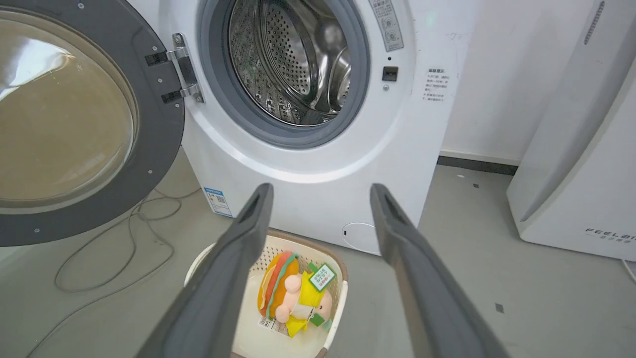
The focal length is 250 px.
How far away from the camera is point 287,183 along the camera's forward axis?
0.590 meters

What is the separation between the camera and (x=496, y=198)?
2.695ft

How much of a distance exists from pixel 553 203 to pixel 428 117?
0.461 metres

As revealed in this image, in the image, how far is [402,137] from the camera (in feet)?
1.372

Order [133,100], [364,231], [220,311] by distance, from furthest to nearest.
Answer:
[364,231] > [133,100] > [220,311]

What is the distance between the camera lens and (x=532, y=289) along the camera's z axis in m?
0.573

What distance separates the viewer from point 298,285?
0.505 metres

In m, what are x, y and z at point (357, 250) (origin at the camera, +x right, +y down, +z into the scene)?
(0.115, 0.210, 0.691)

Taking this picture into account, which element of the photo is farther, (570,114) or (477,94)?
(477,94)

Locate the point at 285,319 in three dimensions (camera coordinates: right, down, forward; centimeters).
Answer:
(-6.5, 29.9, 50.5)

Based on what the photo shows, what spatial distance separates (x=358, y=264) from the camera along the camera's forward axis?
0.661m

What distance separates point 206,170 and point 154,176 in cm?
15.5

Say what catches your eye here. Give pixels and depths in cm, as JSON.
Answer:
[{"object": "white appliance", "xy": [586, 174], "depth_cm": 49.2}]

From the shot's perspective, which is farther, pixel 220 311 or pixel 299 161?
pixel 299 161

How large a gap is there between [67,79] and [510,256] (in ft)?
3.351

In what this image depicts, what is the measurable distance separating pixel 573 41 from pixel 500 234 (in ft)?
1.866

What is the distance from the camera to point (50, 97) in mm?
349

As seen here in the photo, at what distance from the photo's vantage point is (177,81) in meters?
0.497
